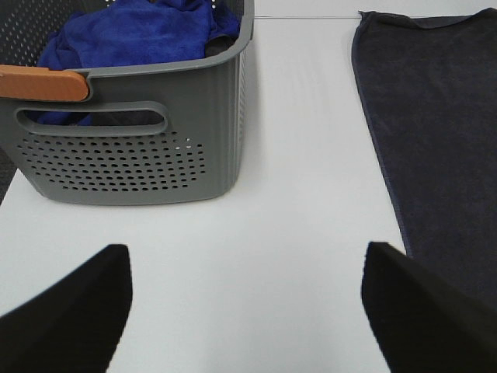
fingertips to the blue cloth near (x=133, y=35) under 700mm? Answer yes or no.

Yes

